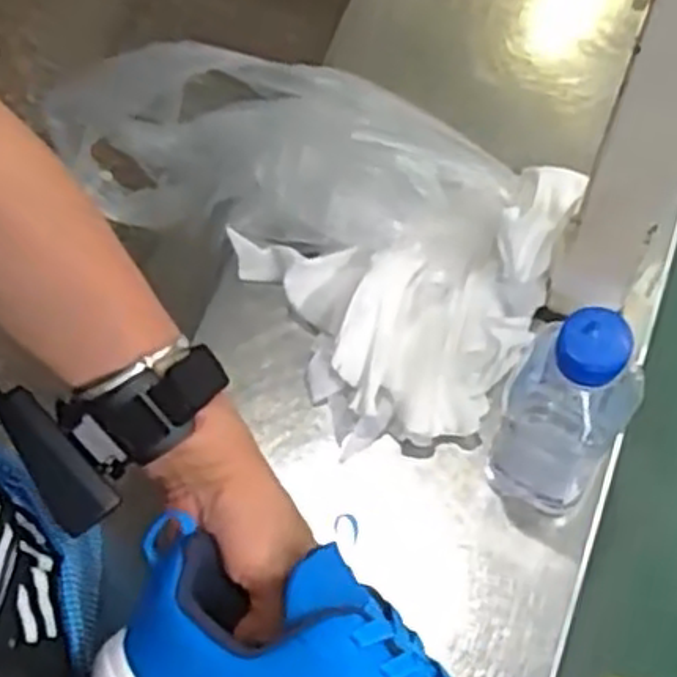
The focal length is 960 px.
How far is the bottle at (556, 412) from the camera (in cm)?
49.9
